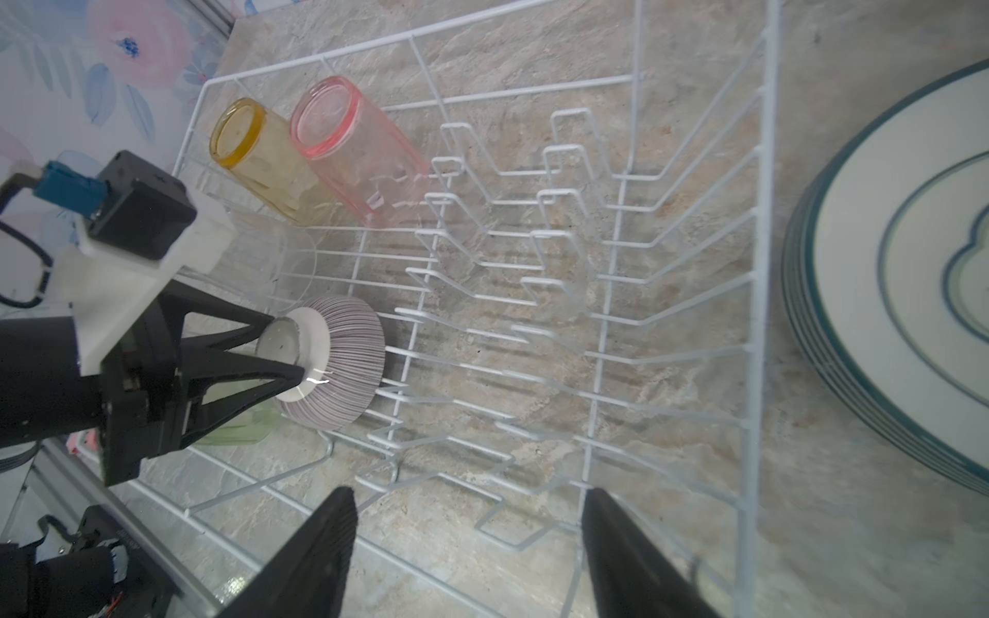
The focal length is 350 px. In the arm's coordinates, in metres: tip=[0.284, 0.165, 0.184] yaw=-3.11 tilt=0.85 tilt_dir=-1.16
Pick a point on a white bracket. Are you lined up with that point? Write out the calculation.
White bracket: at (134, 278)
Spot straight below the gripper: (558, 455)
Error right in the image: about -0.157 m
Error up in the image: about 0.080 m
Image right, in the arm's axes = (cos(yaw), sin(yaw)) = (cos(-3.11), sin(-3.11)) = (-1.000, -0.032)
Image up, in the arm's axes = (-sin(yaw), cos(yaw)) = (0.032, -1.000)
Move = error right * image right + error up * image up = -0.157 * (-1.000, -0.032) + 0.080 * (0.032, -1.000) = (0.160, -0.075) m
Goal = tip + move = (0.284, 0.165) + (0.160, -0.075) = (0.444, 0.090) m
Distance to move = sqrt(0.160^2 + (-0.075)^2) = 0.177 m
Lined up (within 0.02 m)? 0.177 >= 0.02, so no
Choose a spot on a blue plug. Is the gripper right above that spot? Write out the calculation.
Blue plug: at (70, 187)
Spot straight below the gripper: (558, 455)
Error right in the image: about -0.146 m
Error up in the image: about 0.103 m
Image right, in the arm's axes = (cos(yaw), sin(yaw)) = (cos(-3.11), sin(-3.11)) = (-1.000, -0.032)
Image up, in the arm's axes = (-sin(yaw), cos(yaw)) = (0.032, -1.000)
Move = error right * image right + error up * image up = -0.146 * (-1.000, -0.032) + 0.103 * (0.032, -1.000) = (0.149, -0.098) m
Goal = tip + move = (0.284, 0.165) + (0.149, -0.098) = (0.433, 0.067) m
Distance to move = sqrt(0.149^2 + (-0.098)^2) = 0.178 m
Lined up (within 0.02 m)? 0.178 >= 0.02, so no
